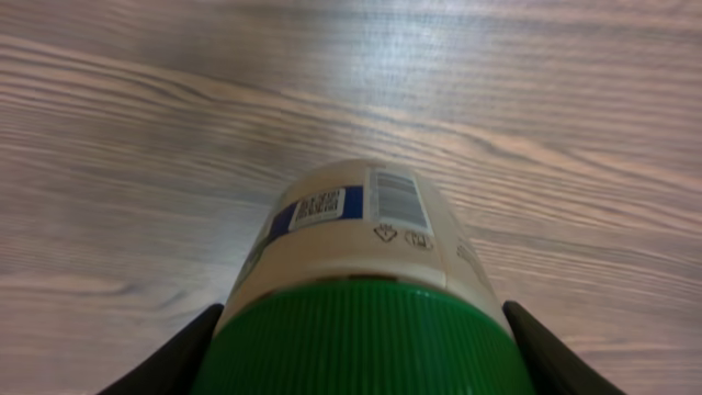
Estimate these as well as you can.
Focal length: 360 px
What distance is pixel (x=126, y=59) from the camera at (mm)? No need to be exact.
214 millimeters
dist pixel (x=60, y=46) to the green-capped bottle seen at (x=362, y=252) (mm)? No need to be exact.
243 millimeters
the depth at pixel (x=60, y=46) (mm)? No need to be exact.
209 millimeters
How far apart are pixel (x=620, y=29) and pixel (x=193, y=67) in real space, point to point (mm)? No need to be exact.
273 millimeters
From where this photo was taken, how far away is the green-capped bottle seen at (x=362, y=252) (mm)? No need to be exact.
73 millimeters
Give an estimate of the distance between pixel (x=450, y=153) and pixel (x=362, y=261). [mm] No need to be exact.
197 millimeters
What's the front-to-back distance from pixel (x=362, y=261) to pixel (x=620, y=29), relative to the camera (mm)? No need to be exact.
156 millimeters
